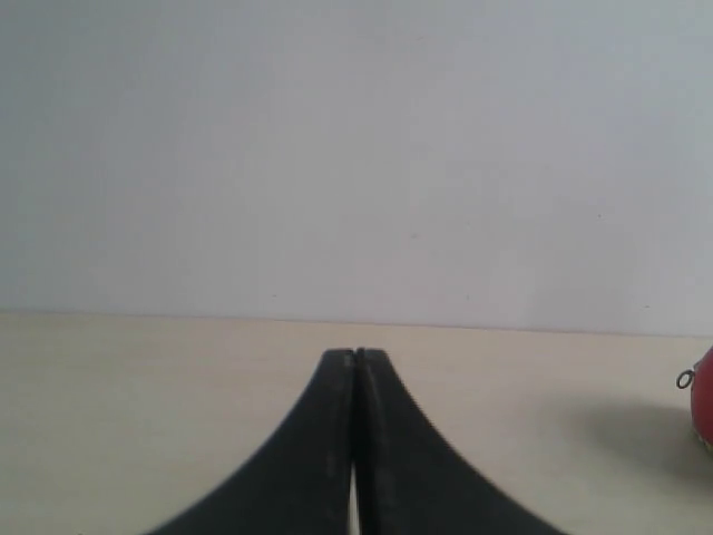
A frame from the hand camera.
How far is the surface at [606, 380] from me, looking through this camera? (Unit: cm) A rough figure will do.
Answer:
62
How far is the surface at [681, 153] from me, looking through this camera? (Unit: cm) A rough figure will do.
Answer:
66
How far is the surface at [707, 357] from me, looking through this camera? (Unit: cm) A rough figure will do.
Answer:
51
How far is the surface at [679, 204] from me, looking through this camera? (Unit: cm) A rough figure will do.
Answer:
68
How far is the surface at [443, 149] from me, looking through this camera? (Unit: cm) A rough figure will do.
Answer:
64
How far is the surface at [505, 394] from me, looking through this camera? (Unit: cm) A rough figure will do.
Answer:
58
